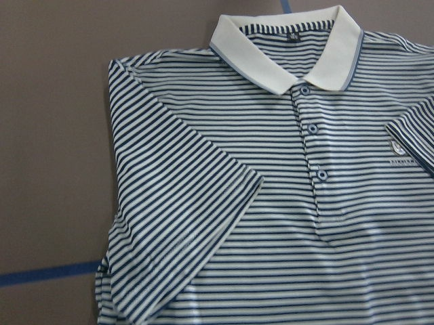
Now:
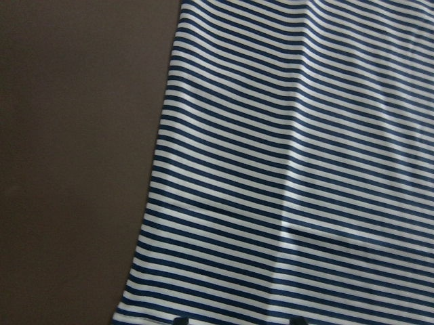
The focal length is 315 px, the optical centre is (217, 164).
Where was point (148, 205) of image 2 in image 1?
out of view
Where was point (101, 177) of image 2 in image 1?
out of view
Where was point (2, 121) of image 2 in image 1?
out of view
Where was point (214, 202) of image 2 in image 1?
out of view
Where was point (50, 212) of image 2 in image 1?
out of view
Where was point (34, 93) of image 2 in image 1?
out of view
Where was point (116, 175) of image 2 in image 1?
out of view
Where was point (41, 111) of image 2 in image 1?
out of view
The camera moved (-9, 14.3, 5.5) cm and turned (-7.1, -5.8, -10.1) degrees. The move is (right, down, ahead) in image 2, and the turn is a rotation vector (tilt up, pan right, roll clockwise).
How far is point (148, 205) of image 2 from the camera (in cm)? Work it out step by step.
Same point in image 1: out of view, so can't triangulate
Estimated depth ≈ 18.6 cm
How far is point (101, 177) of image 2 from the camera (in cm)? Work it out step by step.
Same point in image 1: out of view, so can't triangulate
Estimated depth ≈ 18.4 cm
